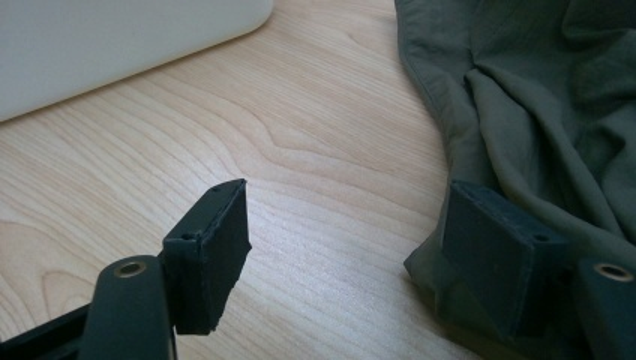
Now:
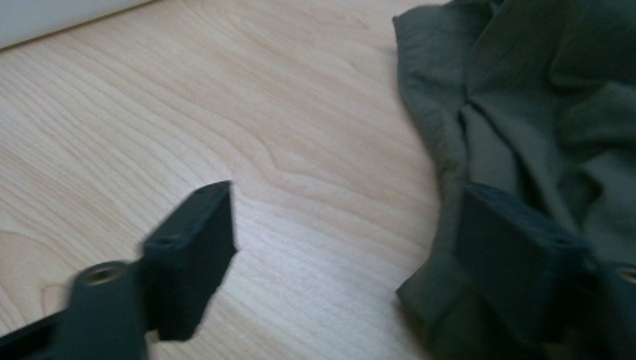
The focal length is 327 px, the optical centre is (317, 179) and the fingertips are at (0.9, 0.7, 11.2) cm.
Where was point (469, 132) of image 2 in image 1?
[477, 95]
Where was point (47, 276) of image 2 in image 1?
[46, 263]
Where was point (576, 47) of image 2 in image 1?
out of view
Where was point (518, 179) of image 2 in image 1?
[533, 137]
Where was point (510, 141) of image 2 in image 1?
[522, 101]
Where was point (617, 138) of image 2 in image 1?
out of view
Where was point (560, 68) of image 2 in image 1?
[574, 20]
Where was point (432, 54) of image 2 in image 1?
[434, 19]
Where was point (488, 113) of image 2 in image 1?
[496, 76]
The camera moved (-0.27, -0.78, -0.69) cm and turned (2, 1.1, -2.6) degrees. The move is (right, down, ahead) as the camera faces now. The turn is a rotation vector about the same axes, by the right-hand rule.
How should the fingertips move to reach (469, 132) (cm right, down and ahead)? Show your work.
Match in image 1: (477, 95)
Lens distortion: small
With the camera's turn undone = (477, 95) rotated by (-2, -1.1, 2.6) degrees = (471, 115)
Parallax in y = 115 - 132 = -17 px
Pixels from centre = 115 - 179 = -64 px
Depth = (focal length * move down - pixels from centre * move ahead) / parallax = (327 * (-0.78) - (-64) * (-0.69)) / (-17) = (-255.06 - 44.16) / (-17) = -299.22 / (-17) = 17.6 cm
Right of the camera = (x - centre x) * depth / focal length = (469 - 317) * 17.6 / 327 = 8.2 cm
Down from the camera = (y - centre y) * depth / focal length = (132 - 179) * 17.6 / 327 = -2.5 cm
From the fingertips = (right, down, depth) - fingertips = (8.2, -2.5, 17.6) - (0.9, 0.7, 11.2) = (7.3, -3.2, 6.4) cm
Is that point where the fingertips would close? no
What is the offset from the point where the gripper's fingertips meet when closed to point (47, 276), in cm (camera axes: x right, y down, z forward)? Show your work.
Match in image 1: (46, 263)
Lens distortion: small
With the camera's turn undone = (46, 263) rotated by (-2, -1.1, 2.6) degrees = (29, 264)
Parallax in x = 29 - 47 = -18 px
Pixels from centre = 29 - 317 = -288 px
Depth = (focal length * move right - pixels from centre * move ahead) / parallax = (327 * (-0.27) - (-288) * (-0.69)) / (-18) = (-88.29 - 198.72) / (-18) = -287.01 / (-18) = 15.9 cm
Right of the camera: about -13.3 cm
Down from the camera: about 4.8 cm
From the fingertips = (right, down, depth) - fingertips = (-13.3, 4.8, 15.9) - (0.9, 0.7, 11.2) = (-14.2, 4.1, 4.7) cm
Is that point where the fingertips would close? no
